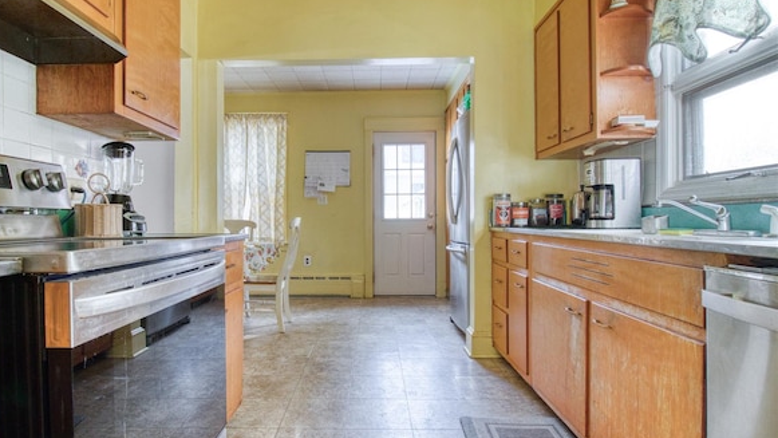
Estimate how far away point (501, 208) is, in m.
2.512
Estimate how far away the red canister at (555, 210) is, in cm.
242.4
